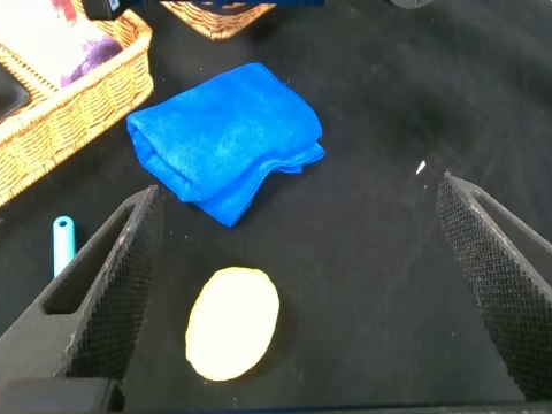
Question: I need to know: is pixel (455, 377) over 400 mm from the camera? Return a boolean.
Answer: False

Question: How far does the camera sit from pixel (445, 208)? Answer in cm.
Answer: 11.6 cm.

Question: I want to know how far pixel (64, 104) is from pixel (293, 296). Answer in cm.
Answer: 23.9 cm.

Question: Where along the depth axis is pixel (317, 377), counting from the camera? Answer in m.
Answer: 0.283 m.

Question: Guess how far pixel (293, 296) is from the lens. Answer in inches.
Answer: 12.1 in.

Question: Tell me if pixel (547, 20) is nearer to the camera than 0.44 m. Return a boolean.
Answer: False

